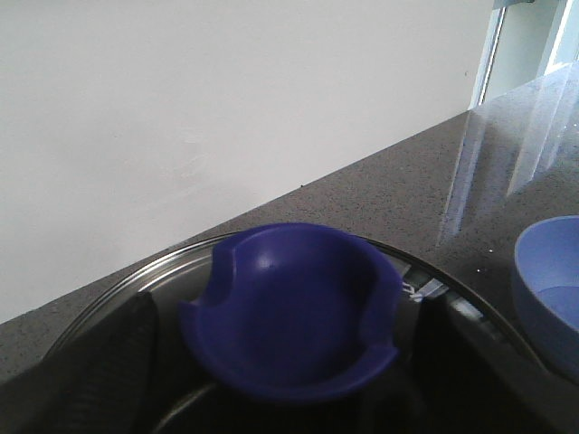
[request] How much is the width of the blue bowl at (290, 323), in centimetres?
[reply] About 5.5cm
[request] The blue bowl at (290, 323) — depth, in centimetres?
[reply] About 12.3cm
